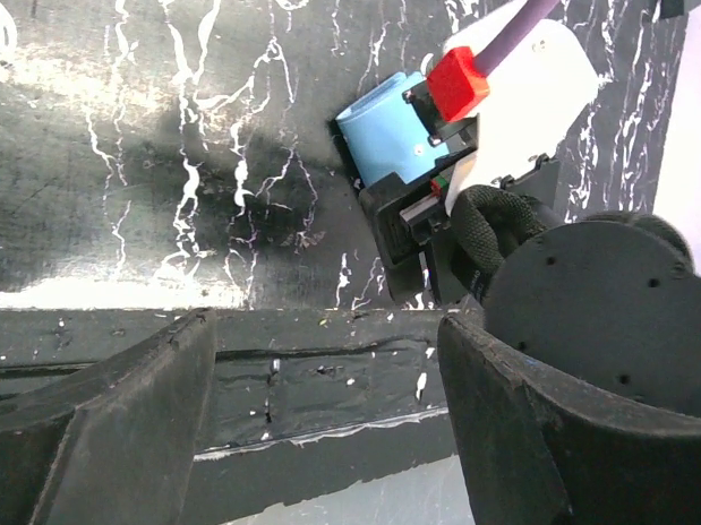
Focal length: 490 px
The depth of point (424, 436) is 18.7 inches.
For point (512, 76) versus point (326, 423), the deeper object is point (326, 423).
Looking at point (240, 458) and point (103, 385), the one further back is point (240, 458).
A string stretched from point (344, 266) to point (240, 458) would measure 6.3 inches.
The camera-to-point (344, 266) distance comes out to 15.0 inches.
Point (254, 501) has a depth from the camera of 14.0 inches.
